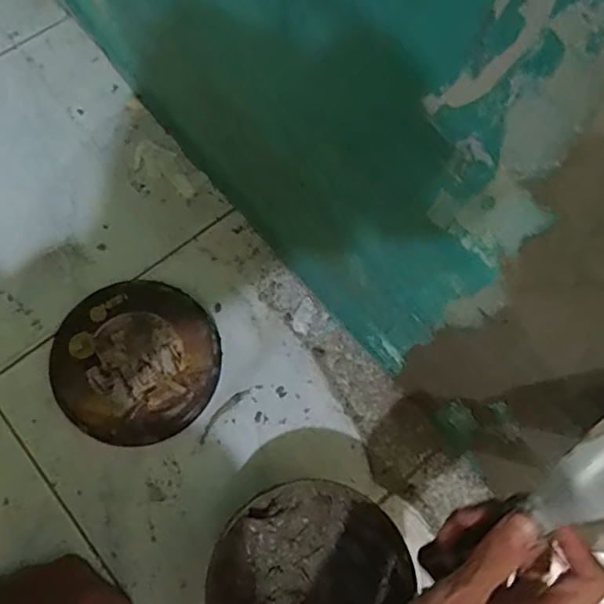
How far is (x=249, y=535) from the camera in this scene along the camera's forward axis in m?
0.495

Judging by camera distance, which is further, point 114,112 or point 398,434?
point 114,112

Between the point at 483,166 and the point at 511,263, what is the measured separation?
5.3 cm

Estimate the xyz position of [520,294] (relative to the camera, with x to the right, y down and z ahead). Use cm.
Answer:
(10.8, -0.4, 29.4)

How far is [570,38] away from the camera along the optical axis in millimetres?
181

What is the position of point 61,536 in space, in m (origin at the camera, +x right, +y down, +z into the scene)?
(-0.202, 0.196, 0.498)

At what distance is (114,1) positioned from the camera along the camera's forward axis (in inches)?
21.81

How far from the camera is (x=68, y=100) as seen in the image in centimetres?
62.0

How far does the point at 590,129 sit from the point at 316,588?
420 mm

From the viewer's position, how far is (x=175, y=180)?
1.967 ft

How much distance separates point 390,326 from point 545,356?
171mm

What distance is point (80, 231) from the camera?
57.8 centimetres

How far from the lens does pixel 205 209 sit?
0.595 m

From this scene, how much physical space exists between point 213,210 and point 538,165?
41.2 cm

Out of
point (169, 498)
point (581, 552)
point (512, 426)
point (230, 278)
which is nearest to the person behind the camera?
point (581, 552)

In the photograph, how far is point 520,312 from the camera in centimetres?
30.2

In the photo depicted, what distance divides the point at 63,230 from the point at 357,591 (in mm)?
422

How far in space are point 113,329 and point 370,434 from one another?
0.826 ft

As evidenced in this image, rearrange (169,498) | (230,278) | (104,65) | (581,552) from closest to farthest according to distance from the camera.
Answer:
(581,552)
(169,498)
(230,278)
(104,65)

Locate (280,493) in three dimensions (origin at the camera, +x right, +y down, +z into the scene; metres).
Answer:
(-0.018, 0.160, 0.498)

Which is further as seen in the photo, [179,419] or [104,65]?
[104,65]

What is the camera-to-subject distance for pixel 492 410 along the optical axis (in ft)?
1.365

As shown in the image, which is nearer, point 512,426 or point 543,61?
point 543,61
